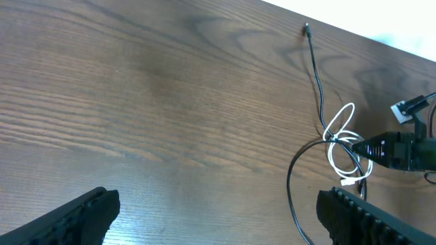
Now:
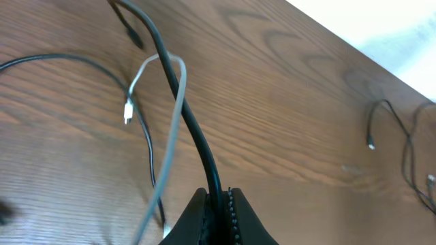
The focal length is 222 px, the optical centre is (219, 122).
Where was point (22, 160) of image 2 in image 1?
[167, 184]
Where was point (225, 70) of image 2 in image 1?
[289, 100]
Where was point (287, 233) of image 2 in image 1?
hidden
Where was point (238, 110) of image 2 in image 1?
[302, 131]
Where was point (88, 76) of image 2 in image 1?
[196, 123]
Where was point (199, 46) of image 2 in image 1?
[267, 85]
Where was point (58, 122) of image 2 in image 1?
[183, 157]
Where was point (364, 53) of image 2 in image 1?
[420, 55]
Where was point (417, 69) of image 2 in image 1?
out of view
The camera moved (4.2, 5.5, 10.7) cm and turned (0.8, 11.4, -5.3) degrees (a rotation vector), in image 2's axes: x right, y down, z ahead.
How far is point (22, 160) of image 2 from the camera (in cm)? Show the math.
Match in image 1: (167, 184)
Lens distortion: small
Corrected for the turn = (167, 184) rotated by (-0.8, -11.4, 5.3) degrees = (111, 184)
Parallax in x = 111 − 22 = 89 px
Pixels from centre = 111 − 219 = -108 px
Depth = (focal length × move right − pixels from centre × move ahead) ÷ parallax = (222 × 4.2 − (-108) × 10.7) ÷ 89 = (932.4 − (-1155.6)) ÷ 89 = 2088 ÷ 89 = 23.5 cm
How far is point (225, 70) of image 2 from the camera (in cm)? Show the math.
Match in image 1: (289, 100)
Lens distortion: small
Corrected for the turn = (289, 100) rotated by (-0.8, -11.4, 5.3) degrees = (244, 108)
Parallax in y = 108 − 70 = 38 px
Pixels from centre = 108 − 122 = -14 px
Depth = (focal length × move down − pixels from centre × move ahead) ÷ parallax = (222 × 5.5 − (-14) × 10.7) ÷ 38 = (1221 − (-149.8)) ÷ 38 = 1370.8 ÷ 38 = 36.1 cm
